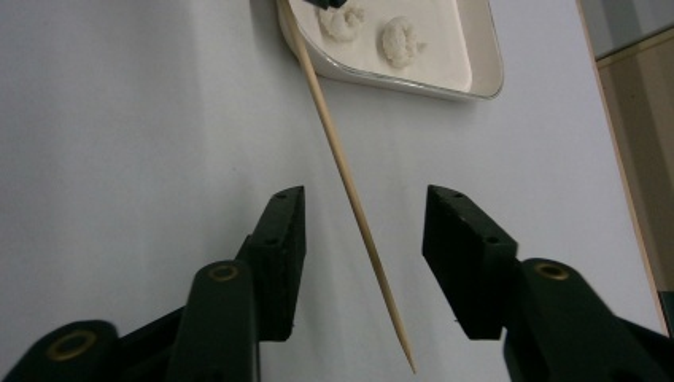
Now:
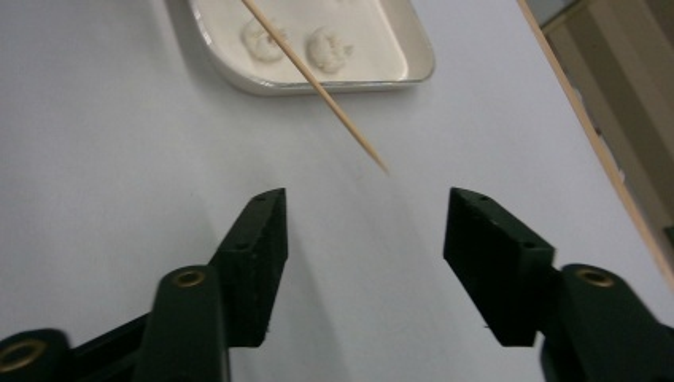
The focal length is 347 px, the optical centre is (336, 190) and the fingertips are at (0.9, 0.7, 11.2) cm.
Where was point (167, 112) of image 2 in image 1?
[225, 72]
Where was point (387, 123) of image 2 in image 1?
[441, 133]
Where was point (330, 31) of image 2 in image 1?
[408, 23]
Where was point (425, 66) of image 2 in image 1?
[492, 83]
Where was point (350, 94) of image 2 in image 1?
[412, 95]
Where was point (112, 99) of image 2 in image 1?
[169, 46]
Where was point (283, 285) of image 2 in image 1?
[303, 281]
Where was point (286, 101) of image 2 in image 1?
[348, 87]
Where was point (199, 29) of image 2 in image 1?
out of view
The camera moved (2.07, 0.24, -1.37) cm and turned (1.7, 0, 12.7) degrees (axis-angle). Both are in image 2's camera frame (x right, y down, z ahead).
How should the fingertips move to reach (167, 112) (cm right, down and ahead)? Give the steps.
Match in image 1: (225, 72)
Lens distortion: small
Without the rotation = (225, 72) rotated by (-1.7, 0, -12.7) degrees = (204, 110)
Shift in x = 204 − 167 = 37 px
Pixels from centre = 204 − 336 = -132 px
Depth = (focal length × move right − pixels from centre × move ahead) / shift = (347 × 2.07 − (-132) × (-1.37)) / 37 = (718.29 − 180.84) / 37 = 537.45 / 37 = 14.5 cm
Right of the camera = (x − centre x) × depth / focal length = (167 − 336) × 14.5 / 347 = -7.1 cm
Down from the camera = (y − centre y) × depth / focal length = (112 − 190) × 14.5 / 347 = -3.3 cm
From the fingertips = (right, down, depth) − fingertips = (-7.1, -3.3, 14.5) − (0.9, 0.7, 11.2) = (-8.0, -4.0, 3.3) cm
Between the fingers? no
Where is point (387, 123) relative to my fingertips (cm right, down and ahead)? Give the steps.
Match in image 1: (441, 133)
Lens distortion: small
Without the rotation = (441, 133) rotated by (-1.7, 0, -12.7) degrees = (427, 122)
Shift in x = 427 − 387 = 40 px
Pixels from centre = 427 − 336 = 91 px
Depth = (focal length × move right − pixels from centre × move ahead) / shift = (347 × 2.07 − 91 × (-1.37)) / 40 = (718.29 − (-124.67)) / 40 = 842.96 / 40 = 21.1 cm
Right of the camera = (x − centre x) × depth / focal length = (387 − 336) × 21.1 / 347 = 3.1 cm
Down from the camera = (y − centre y) × depth / focal length = (123 − 190) × 21.1 / 347 = -4.1 cm
From the fingertips = (right, down, depth) − fingertips = (3.1, -4.1, 21.1) − (0.9, 0.7, 11.2) = (2.2, -4.8, 9.9) cm
Between the fingers? no
